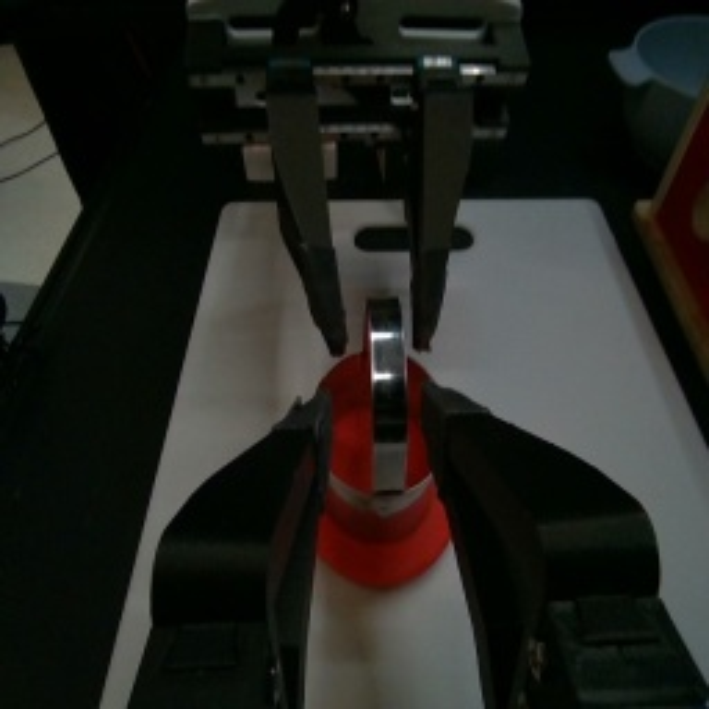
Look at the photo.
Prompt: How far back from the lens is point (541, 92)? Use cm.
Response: 42.0 centimeters.

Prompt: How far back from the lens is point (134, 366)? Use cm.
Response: 25.5 centimeters.

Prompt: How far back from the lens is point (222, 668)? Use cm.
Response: 6.6 centimeters.

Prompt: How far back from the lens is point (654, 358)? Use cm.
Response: 25.1 centimeters.

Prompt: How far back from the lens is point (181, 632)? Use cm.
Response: 7.0 centimeters.

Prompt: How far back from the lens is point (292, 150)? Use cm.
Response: 17.2 centimeters.

